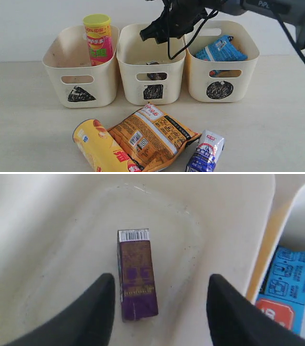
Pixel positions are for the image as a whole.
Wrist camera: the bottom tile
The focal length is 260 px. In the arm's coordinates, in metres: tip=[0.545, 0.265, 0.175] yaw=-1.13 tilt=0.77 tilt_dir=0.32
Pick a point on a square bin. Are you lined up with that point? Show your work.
Square bin: pixel (249, 186)
Spot straight below the gripper: (146, 311)
Gap right in the image ≈ 0.073 m
Gap up in the image ≈ 0.088 m
Image right, in the arm's axes = (cos(yaw), sin(yaw)) = (cos(-1.13), sin(-1.13)) = (0.427, -0.904)
Image up, in the arm's axes = (-sin(yaw), cos(yaw)) = (0.904, 0.427)
Move = gap right × image right + gap up × image up = 0.073 × (0.427, -0.904) + 0.088 × (0.904, 0.427) = (0.111, -0.028) m
Goal = tip + move = (0.545, 0.265) + (0.111, -0.028) = (0.656, 0.237) m
Length of the move = √(0.111² + (-0.028)²) = 0.114 m
Lined up (within 0.02 m)? 0.114 ≥ 0.02, so no
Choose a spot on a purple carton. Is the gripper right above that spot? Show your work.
Purple carton: pixel (136, 273)
Spot straight below the gripper: (146, 311)
Gap right in the image ≈ -0.011 m
Gap up in the image ≈ 0.033 m
Image right, in the arm's axes = (cos(yaw), sin(yaw)) = (cos(-1.13), sin(-1.13)) = (0.427, -0.904)
Image up, in the arm's axes = (-sin(yaw), cos(yaw)) = (0.904, 0.427)
Move = gap right × image right + gap up × image up = -0.011 × (0.427, -0.904) + 0.033 × (0.904, 0.427) = (0.025, 0.024) m
Goal = tip + move = (0.545, 0.265) + (0.025, 0.024) = (0.570, 0.289) m
Length of the move = √(0.025² + 0.024²) = 0.035 m
Lined up (within 0.02 m)? 0.035 ≥ 0.02, so no
